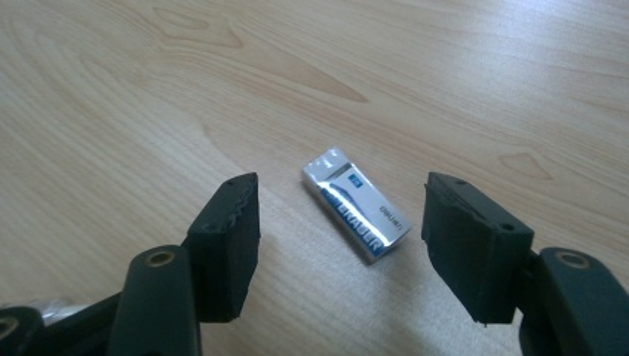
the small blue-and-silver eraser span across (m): 0.02
